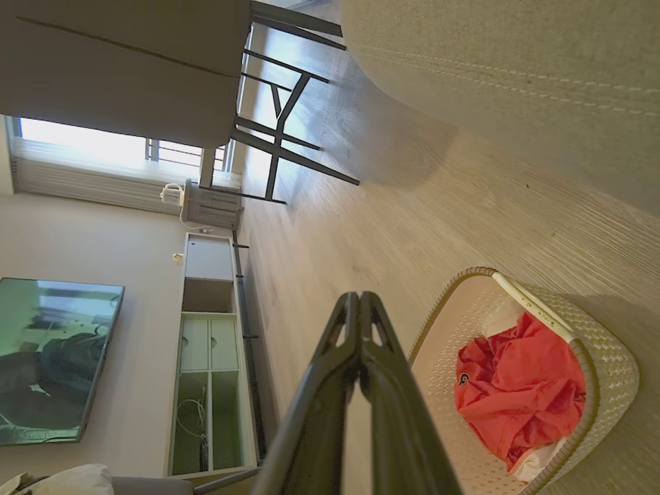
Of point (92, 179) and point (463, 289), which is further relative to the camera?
point (92, 179)

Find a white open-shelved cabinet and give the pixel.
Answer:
[210, 357]

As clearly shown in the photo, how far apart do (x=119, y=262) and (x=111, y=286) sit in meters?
0.390

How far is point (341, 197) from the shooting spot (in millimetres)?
1253

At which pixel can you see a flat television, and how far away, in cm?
[14, 364], 190.6 cm

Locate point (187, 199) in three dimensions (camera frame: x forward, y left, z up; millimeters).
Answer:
(3341, 1357, 459)

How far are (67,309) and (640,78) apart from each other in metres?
2.887

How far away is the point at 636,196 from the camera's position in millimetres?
169

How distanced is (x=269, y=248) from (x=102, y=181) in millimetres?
2259

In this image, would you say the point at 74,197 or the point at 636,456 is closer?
the point at 636,456

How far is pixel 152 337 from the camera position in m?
2.360

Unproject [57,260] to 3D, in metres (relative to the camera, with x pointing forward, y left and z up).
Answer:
(2.749, 2.112, -0.103)

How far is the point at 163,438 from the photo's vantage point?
183.2 centimetres

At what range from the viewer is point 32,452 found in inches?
64.45

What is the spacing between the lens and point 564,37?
0.140 m

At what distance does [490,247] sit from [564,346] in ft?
0.778

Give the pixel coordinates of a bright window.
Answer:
(96,148)

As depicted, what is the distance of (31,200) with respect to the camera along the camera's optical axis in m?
3.317

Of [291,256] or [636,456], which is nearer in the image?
[636,456]

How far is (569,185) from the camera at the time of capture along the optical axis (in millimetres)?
454
